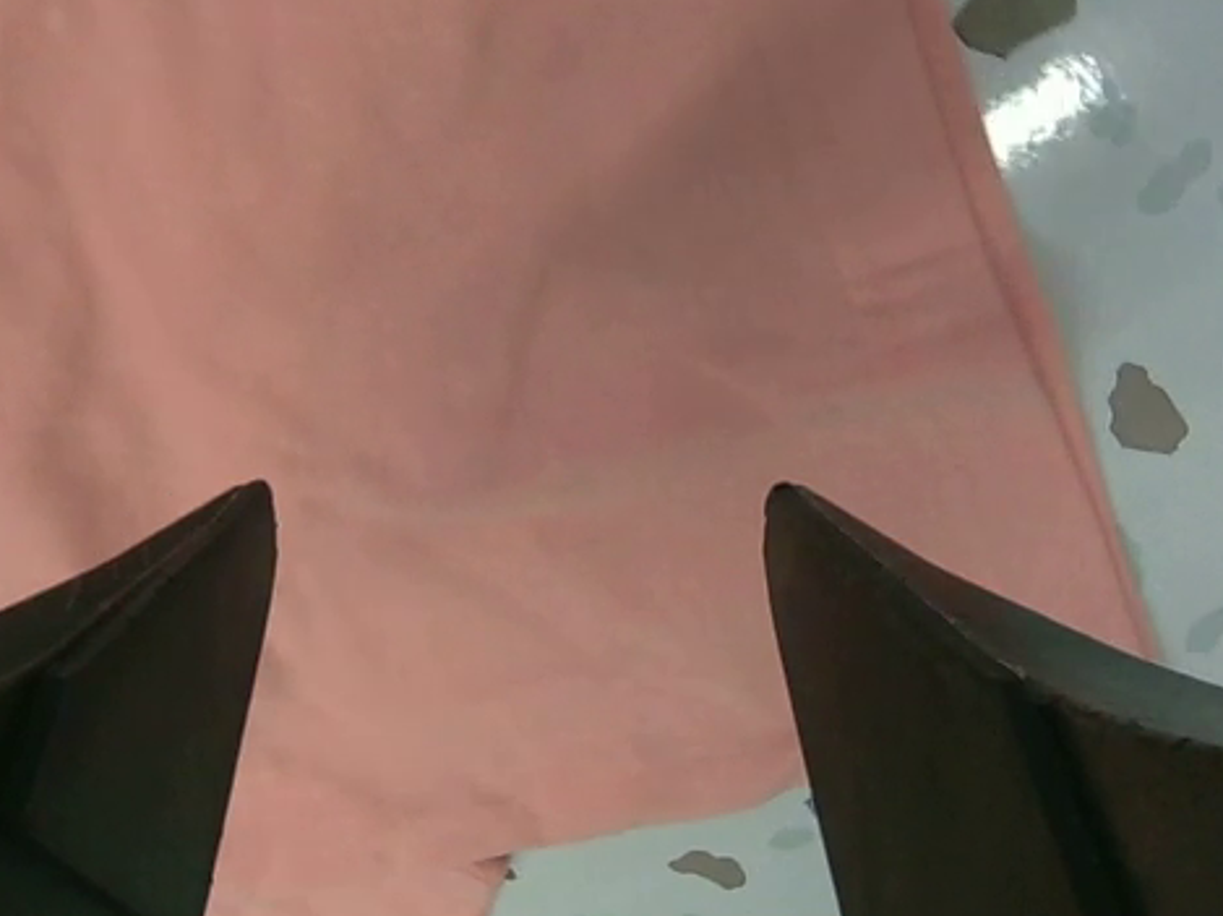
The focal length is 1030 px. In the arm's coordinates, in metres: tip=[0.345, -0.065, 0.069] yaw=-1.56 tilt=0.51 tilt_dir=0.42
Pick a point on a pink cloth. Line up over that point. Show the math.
Pink cloth: at (449, 142)
Spot straight below the gripper: (591, 347)
Error right in the picture ≈ -0.028 m
Error up in the picture ≈ 0.040 m
Picture right, in the arm's axes = (cos(yaw), sin(yaw)) = (cos(-1.56), sin(-1.56)) = (0.011, -1.000)
Picture up, in the arm's axes = (-sin(yaw), cos(yaw)) = (1.000, 0.011)
Move = error right · picture right + error up · picture up = -0.028 · (0.011, -1.000) + 0.040 · (1.000, 0.011) = (0.040, 0.028) m
Goal = tip + move = (0.345, -0.065) + (0.040, 0.028) = (0.385, -0.037) m
Length of the move = √(0.040² + 0.028²) = 0.049 m
Lined up already (within 0.02 m)? 0.049 ≥ 0.02, so no
